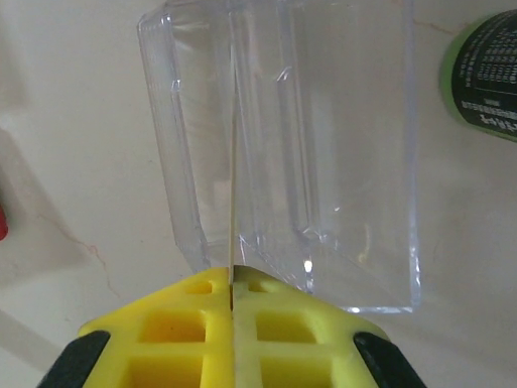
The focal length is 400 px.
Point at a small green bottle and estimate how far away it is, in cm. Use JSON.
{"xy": [495, 73], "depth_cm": 13.1}
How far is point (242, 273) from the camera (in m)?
0.085
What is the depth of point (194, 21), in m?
0.160
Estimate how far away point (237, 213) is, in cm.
18.0
